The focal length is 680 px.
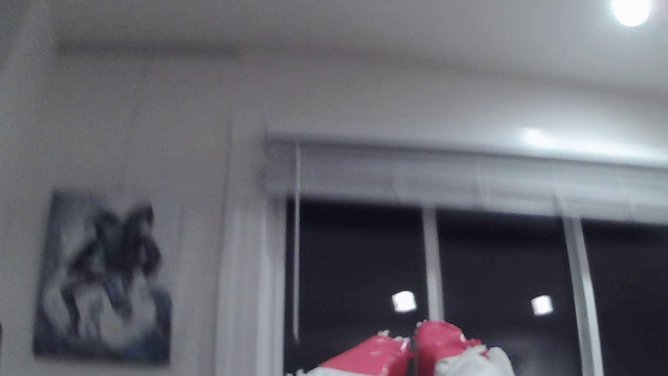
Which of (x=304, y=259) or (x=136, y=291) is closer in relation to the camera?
(x=136, y=291)

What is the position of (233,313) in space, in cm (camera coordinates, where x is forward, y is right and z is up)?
(143.3, -21.9, -27.1)

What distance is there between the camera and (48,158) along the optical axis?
159.7 cm

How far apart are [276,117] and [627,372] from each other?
43.67 inches

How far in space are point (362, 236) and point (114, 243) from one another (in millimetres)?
586

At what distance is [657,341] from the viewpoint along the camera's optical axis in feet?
5.030

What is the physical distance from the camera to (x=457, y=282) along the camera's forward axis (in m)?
1.568

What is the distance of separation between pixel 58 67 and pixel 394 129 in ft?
3.185

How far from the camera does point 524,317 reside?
1534 mm

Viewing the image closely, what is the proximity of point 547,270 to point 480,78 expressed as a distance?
593 millimetres

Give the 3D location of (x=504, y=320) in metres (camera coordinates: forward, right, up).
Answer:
(1.527, 0.400, -0.312)

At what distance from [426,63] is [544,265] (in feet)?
2.123

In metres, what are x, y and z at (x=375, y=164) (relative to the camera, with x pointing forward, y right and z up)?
(1.642, 0.100, 0.057)

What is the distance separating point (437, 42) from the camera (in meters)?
1.763

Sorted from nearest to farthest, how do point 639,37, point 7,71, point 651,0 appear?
point 7,71 → point 651,0 → point 639,37

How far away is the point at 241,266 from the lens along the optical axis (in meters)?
1.491

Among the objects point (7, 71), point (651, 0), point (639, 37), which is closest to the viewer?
point (7, 71)

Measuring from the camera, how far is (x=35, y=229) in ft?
4.879

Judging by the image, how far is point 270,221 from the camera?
1.559 m

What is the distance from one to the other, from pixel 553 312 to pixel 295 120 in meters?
0.809

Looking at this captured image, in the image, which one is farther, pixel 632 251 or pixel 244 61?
pixel 244 61

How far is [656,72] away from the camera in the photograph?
178.6 cm
